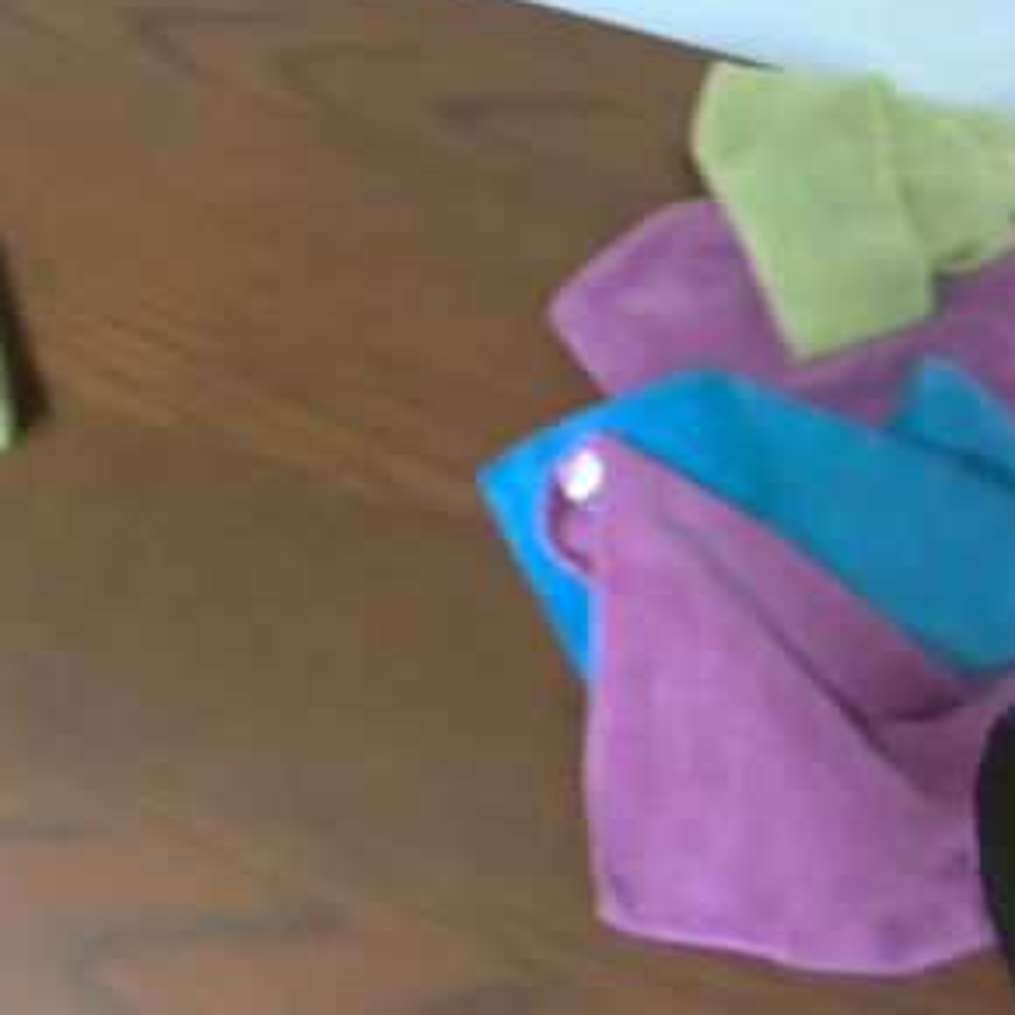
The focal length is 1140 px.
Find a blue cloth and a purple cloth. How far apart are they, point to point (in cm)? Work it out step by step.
Blue cloth: at (967, 530), depth ≈ 50.1 cm
Purple cloth: at (782, 733), depth ≈ 46.1 cm
Offset in the image plane ≈ 12.3 cm
Depth offset = 50.1 - 46.1 = 4.0 cm
Straight-line distance = sqrt(offset in the image plane^2 + depth offset^2) = sqrt(12.3^2 + 4.0^2) = 12.9 cm
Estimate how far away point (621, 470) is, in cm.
51.6
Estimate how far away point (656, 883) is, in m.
0.455
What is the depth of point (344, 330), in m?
0.584
